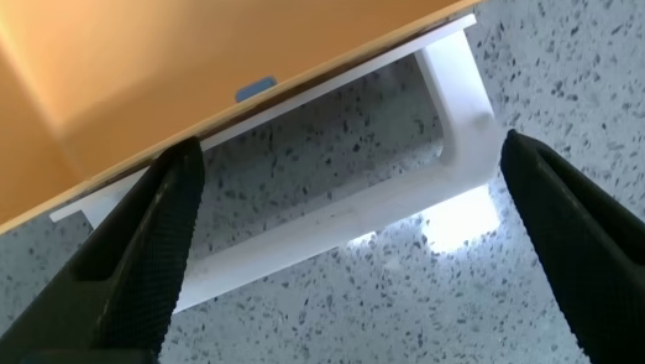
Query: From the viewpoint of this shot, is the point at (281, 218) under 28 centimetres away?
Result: Yes.
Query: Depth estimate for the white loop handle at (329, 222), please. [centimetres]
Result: About 14.7 centimetres.
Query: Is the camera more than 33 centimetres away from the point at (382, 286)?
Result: No.
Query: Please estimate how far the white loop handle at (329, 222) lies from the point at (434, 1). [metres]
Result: About 0.094 metres.
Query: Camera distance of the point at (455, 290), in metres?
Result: About 0.191 metres.
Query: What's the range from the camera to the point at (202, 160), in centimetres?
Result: About 11.8 centimetres.
